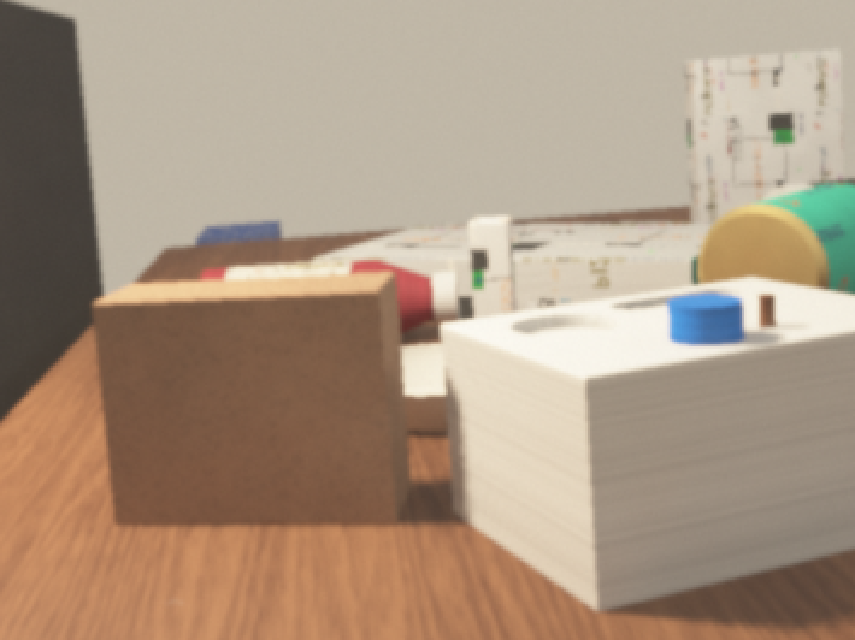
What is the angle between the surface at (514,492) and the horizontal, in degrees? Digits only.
90

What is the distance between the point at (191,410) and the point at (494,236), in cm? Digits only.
27.1

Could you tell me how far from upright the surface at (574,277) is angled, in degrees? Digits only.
0

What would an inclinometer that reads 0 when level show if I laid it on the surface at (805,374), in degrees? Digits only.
90

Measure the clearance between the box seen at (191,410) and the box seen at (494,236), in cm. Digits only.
21.5

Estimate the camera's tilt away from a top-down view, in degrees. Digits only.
79

